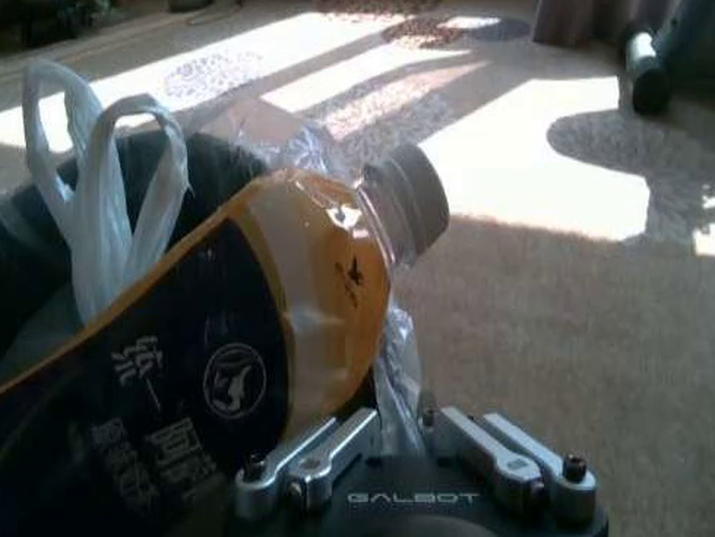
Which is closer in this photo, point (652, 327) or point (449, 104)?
point (652, 327)

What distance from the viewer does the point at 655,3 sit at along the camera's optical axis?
139.6 centimetres

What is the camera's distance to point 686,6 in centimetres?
116.5

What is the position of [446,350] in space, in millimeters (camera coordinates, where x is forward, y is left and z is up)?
(707, -134, -91)

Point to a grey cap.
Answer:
[415, 199]

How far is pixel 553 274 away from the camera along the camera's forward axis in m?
0.791

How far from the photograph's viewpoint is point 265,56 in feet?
5.504

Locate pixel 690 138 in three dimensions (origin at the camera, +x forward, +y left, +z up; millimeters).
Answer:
(1036, -754, 220)

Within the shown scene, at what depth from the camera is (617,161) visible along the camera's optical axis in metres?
1.005

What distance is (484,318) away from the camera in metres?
0.744

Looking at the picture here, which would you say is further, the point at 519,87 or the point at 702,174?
the point at 519,87

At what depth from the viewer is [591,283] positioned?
76.7cm

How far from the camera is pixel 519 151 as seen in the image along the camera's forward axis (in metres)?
1.072

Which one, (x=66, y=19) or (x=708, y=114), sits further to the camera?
(x=66, y=19)

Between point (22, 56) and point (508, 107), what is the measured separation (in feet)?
6.310

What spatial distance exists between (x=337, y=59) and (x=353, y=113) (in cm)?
37.2

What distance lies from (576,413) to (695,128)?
0.780 m

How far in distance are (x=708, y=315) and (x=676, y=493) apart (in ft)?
0.897
